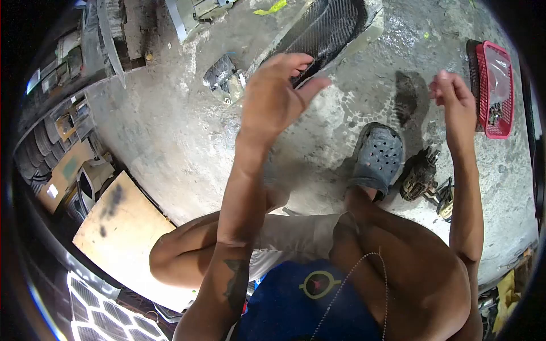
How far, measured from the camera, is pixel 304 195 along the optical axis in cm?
60.3

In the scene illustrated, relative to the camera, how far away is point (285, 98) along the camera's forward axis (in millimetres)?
192

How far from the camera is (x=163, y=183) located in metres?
1.088

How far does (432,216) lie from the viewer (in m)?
0.429

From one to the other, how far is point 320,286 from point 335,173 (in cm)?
35.0

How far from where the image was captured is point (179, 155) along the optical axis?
0.742 meters

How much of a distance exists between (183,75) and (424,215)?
36.73 inches

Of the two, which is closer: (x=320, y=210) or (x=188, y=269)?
(x=188, y=269)

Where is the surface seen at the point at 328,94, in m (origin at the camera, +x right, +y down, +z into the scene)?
(0.109, -0.189, 0.346)

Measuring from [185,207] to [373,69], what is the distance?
1.410 meters

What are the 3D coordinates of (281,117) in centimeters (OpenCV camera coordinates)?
(0.2, -7.4, 20.2)

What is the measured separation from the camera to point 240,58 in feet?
1.130

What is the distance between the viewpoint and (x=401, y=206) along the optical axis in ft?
1.531

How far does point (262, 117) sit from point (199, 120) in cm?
45.1

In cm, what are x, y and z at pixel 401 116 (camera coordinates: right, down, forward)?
(27.2, -13.9, 30.2)

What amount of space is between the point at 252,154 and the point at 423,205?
0.563 m

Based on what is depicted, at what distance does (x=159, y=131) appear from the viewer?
0.686m

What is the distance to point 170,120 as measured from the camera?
60.1 centimetres

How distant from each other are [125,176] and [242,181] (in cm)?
180.8
